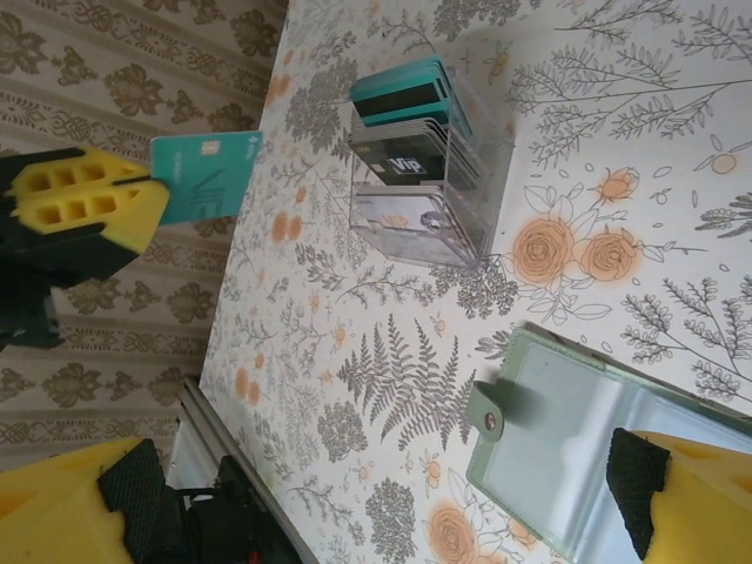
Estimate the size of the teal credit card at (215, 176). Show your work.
Real span ~ 4.9 cm
Edges: (159, 180), (250, 175)
Apparent span = sqrt((250 - 159)**2 + (180 - 175)**2) = 91 px
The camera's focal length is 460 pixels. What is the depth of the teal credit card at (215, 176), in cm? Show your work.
Depth = focal length * real span / apparent span = 460 * 4.9 / 91 = 24.8 cm
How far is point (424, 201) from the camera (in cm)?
28.9
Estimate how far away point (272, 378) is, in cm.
51.8
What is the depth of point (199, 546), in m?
0.439
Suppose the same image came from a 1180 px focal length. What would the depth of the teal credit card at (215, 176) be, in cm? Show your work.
Depth = focal length * real span / apparent span = 1180 * 4.9 / 91 = 63.5 cm
